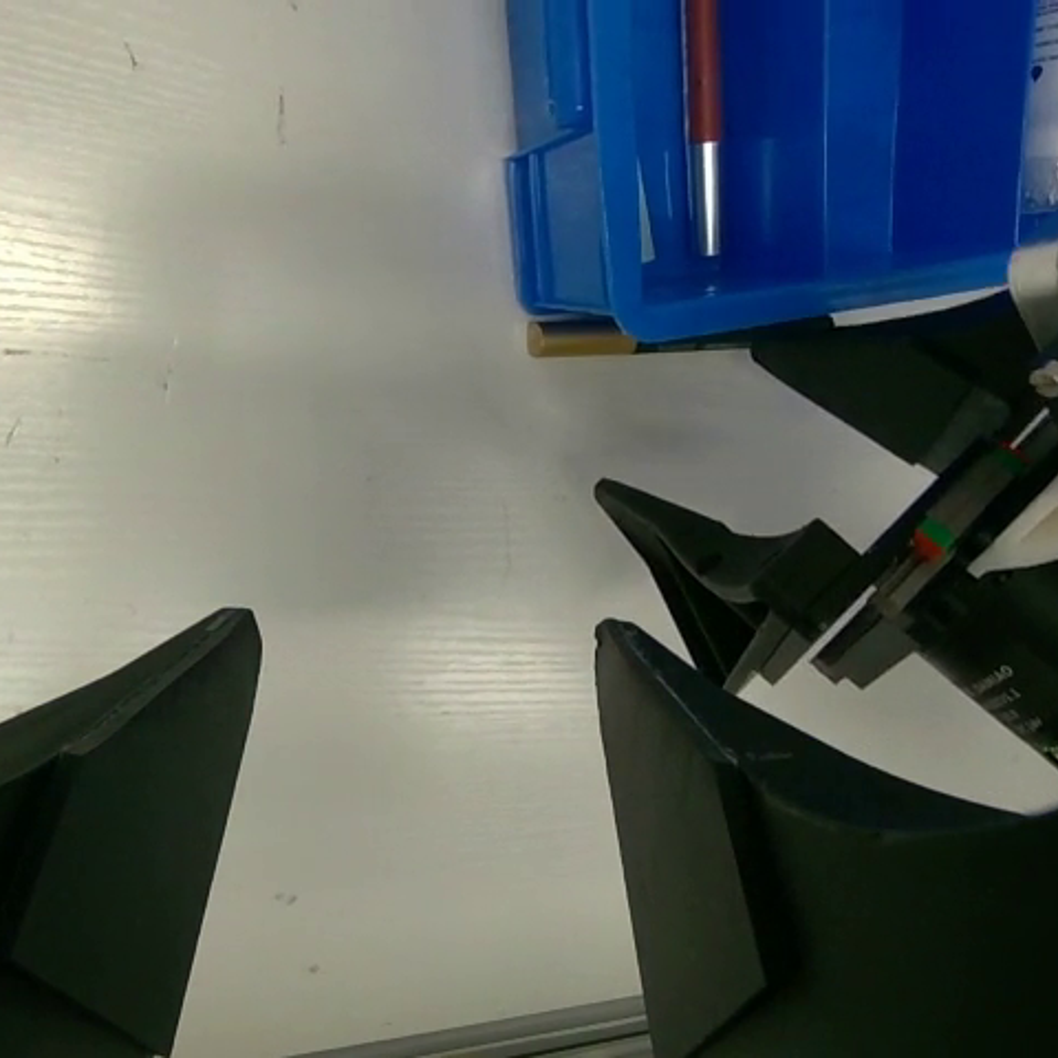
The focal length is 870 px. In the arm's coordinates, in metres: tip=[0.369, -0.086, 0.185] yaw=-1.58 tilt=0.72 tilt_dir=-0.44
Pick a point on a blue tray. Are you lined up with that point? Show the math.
Blue tray: at (876, 111)
Going straight down, the gripper lands at: (278, 474)
Error right in the image ≈ 0.234 m
Error up in the image ≈ 0.134 m
Image right, in the arm's axes = (cos(yaw), sin(yaw)) = (cos(-1.58), sin(-1.58)) = (-0.009, -1.000)
Image up, in the arm's axes = (-sin(yaw), cos(yaw)) = (1.000, -0.009)
Move = error right · image right + error up · image up = 0.234 · (-0.009, -1.000) + 0.134 · (1.000, -0.009) = (0.132, -0.235) m
New position = tip + move = (0.369, -0.086) + (0.132, -0.235) = (0.501, -0.321) m
Distance to move = √(0.132² + (-0.235)²) = 0.270 m
Lined up (within 0.02 m)? 0.270 ≥ 0.02, so no
